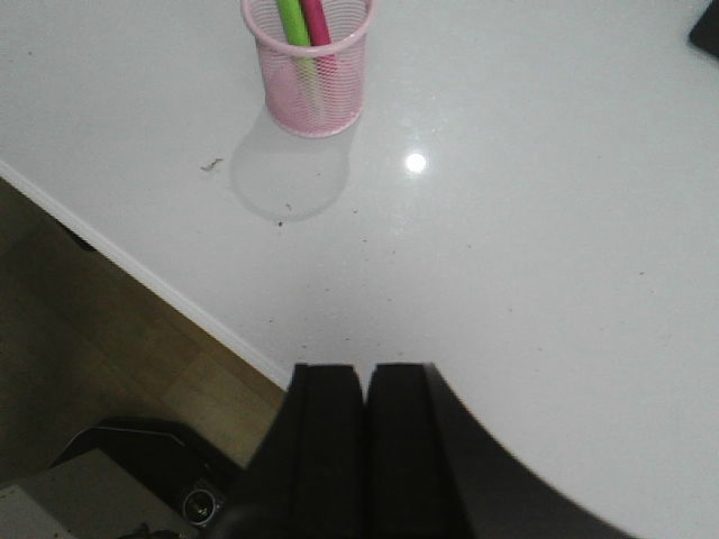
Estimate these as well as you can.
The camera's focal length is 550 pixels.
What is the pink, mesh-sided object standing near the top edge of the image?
A pen holder
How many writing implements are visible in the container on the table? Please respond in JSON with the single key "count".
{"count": 2}
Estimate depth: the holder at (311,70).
The camera is 371 mm from the holder at (311,70).
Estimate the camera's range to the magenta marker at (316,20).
391 mm from the camera.
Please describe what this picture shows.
The picture shows a pale, glossy tabletop with a few marks on it, a pink mesh cup containing a green and a pink pen or marker near the top edge, dark gripper fingers at the bottom, and a brown floor at the lower left.
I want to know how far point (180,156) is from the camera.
Looks like 438 mm.
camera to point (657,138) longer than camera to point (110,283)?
No
